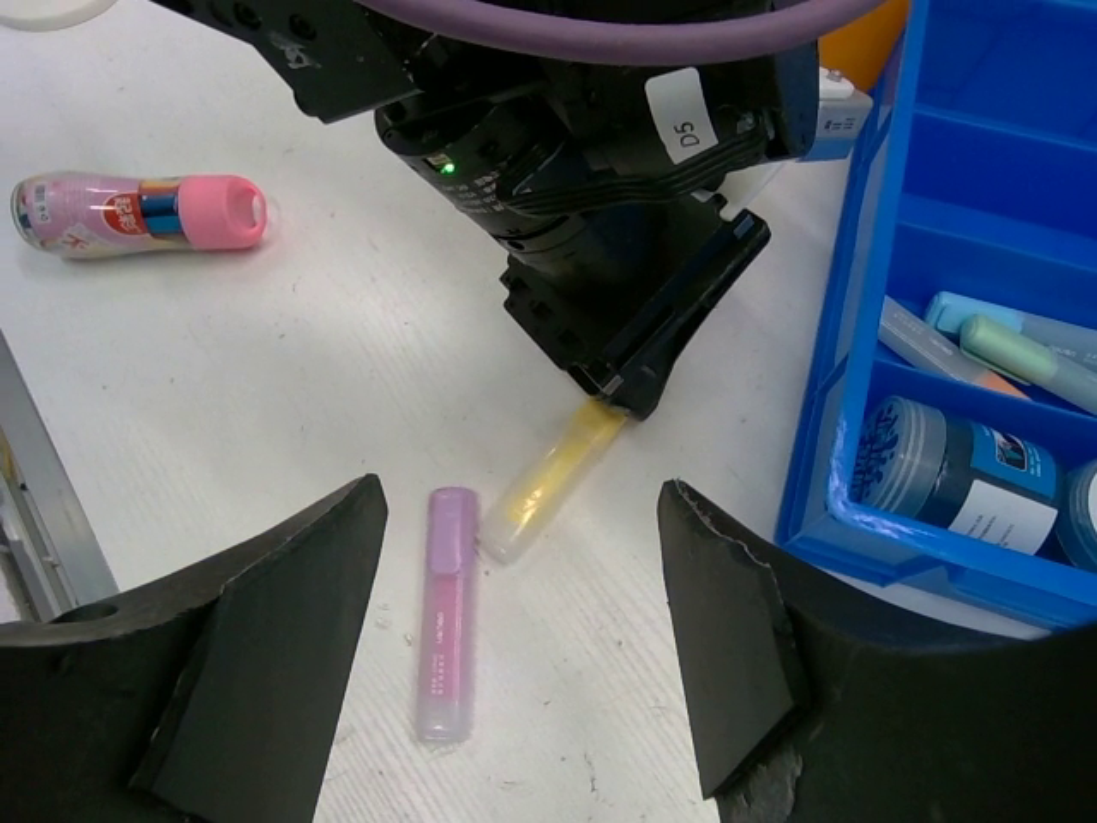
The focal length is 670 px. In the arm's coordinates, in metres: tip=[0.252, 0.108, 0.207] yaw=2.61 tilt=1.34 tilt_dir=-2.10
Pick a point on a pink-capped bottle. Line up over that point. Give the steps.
Pink-capped bottle: pixel (71, 213)
Where the gripper would land: (534, 629)
Error right in the picture ≈ -0.266 m
Error up in the picture ≈ 0.218 m
Picture right, in the arm's axes = (cos(yaw), sin(yaw)) = (cos(2.61), sin(2.61)) = (-0.862, 0.507)
Picture up, in the arm's axes = (-sin(yaw), cos(yaw)) = (-0.507, -0.862)
Move = error right × picture right + error up × picture up = -0.266 × (-0.862, 0.507) + 0.218 × (-0.507, -0.862) = (0.119, -0.323) m
Goal = tip + move = (0.252, 0.108) + (0.119, -0.323) = (0.371, -0.215) m
Distance to move = √(0.119² + (-0.323)²) = 0.344 m
Lined up to begin with (within 0.02 m)? 0.344 ≥ 0.02, so no
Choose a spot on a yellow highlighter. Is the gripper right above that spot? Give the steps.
Yellow highlighter: pixel (535, 498)
Where the gripper would land: (534, 629)
Error right in the picture ≈ 0.000 m
Error up in the picture ≈ 0.065 m
Picture right, in the arm's axes = (cos(yaw), sin(yaw)) = (cos(2.61), sin(2.61)) = (-0.862, 0.507)
Picture up, in the arm's axes = (-sin(yaw), cos(yaw)) = (-0.507, -0.862)
Move = error right × picture right + error up × picture up = 0.000 × (-0.862, 0.507) + 0.065 × (-0.507, -0.862) = (-0.033, -0.056) m
Goal = tip + move = (0.252, 0.108) + (-0.033, -0.056) = (0.219, 0.052) m
Distance to move = √((-0.033)² + (-0.056)²) = 0.065 m
Lined up (within 0.02 m)? 0.065 ≥ 0.02, so no
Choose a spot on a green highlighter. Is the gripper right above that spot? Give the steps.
Green highlighter: pixel (1015, 355)
Where the gripper would land: (534, 629)
Error right in the picture ≈ 0.245 m
Error up in the picture ≈ 0.129 m
Picture right, in the arm's axes = (cos(yaw), sin(yaw)) = (cos(2.61), sin(2.61)) = (-0.862, 0.507)
Picture up, in the arm's axes = (-sin(yaw), cos(yaw)) = (-0.507, -0.862)
Move = error right × picture right + error up × picture up = 0.245 × (-0.862, 0.507) + 0.129 × (-0.507, -0.862) = (-0.277, 0.013) m
Goal = tip + move = (0.252, 0.108) + (-0.277, 0.013) = (-0.025, 0.121) m
Distance to move = √((-0.277)² + 0.013²) = 0.277 m
Lined up (within 0.02 m)? 0.277 ≥ 0.02, so no
